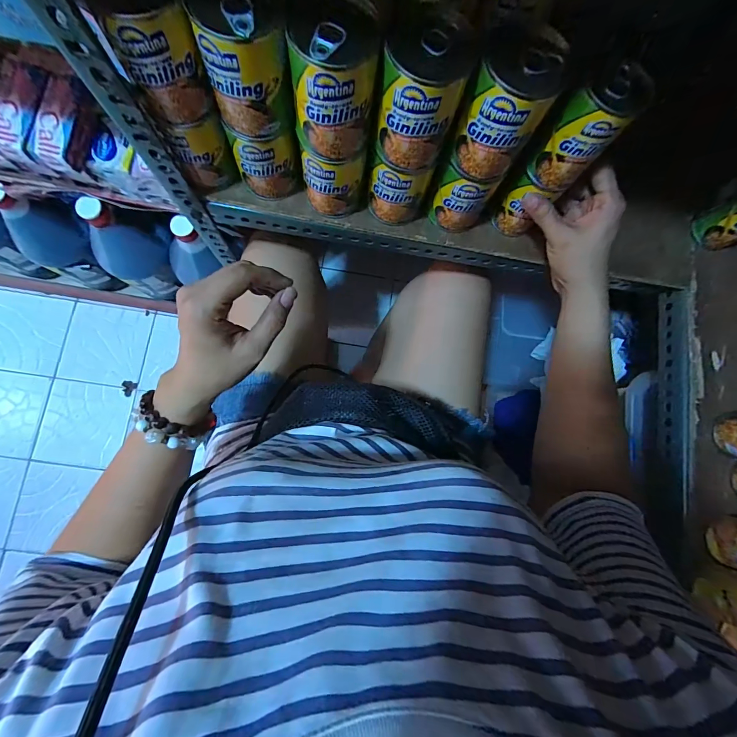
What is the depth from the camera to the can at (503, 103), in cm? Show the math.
Edges: (539, 23), (485, 182)
Real size across the line of sight: about 13.8 cm
Size in pixels = sqrt((539 - 485)^2 + (182 - 23)^2) = 168 px
Focal length: about 350 px
Distance from the camera = focal length * real size / size in pixels = 350 * 13.8 / 168 = 28.8 cm
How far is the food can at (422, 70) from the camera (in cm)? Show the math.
Edges: (447, 10), (386, 162)
Real size across the line of sight: about 13.3 cm
Size in pixels = sqrt((447 - 386)^2 + (162 - 10)^2) = 164 px
Distance from the camera = focal length * real size / size in pixels = 350 * 13.3 / 164 = 28.4 cm
